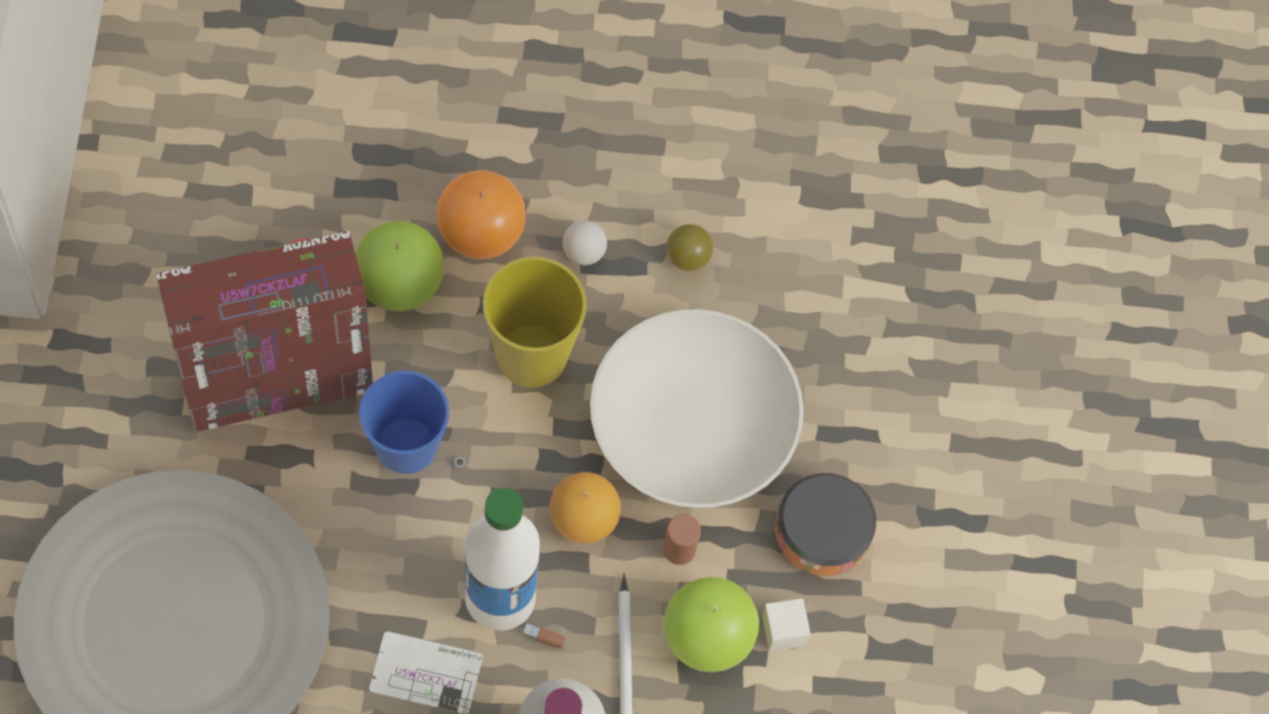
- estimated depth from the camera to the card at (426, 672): 2.31 meters
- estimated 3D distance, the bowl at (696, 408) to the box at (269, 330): 0.40 meters
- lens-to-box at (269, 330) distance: 2.23 meters
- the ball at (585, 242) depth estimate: 2.43 meters
